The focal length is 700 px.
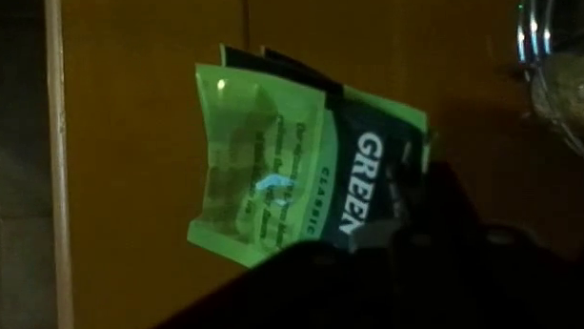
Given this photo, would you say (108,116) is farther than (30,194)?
No

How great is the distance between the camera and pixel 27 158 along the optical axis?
3.756 ft

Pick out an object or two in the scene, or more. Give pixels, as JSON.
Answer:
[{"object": "packets", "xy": [273, 165]}]

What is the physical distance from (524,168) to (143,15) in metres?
0.207

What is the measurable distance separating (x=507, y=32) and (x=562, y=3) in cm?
3.1

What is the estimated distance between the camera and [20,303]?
115.8 centimetres

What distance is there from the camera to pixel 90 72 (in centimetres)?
31.0

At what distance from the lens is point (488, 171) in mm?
360

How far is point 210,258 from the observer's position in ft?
1.065

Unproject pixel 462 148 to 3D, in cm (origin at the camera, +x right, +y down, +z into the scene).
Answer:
(8.7, -0.8, 35.7)

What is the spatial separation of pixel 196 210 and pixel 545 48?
0.193 metres

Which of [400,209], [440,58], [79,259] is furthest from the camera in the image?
[440,58]

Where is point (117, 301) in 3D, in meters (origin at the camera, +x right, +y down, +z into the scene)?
(-0.078, 0.061, 0.316)

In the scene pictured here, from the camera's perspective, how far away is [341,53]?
1.112ft

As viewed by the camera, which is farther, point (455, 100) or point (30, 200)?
point (30, 200)

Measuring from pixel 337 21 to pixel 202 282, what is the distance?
0.140 meters

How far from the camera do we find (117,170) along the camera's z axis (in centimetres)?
31.5

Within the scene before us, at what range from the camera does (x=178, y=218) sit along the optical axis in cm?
32.2
